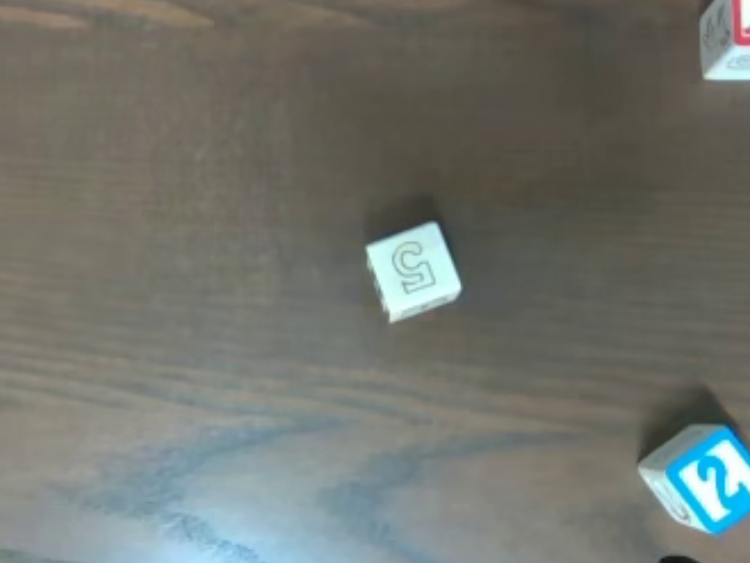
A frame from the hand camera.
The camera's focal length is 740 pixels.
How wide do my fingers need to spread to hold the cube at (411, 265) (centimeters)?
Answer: 3.1 centimetres
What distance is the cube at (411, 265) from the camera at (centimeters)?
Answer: 29.2 centimetres
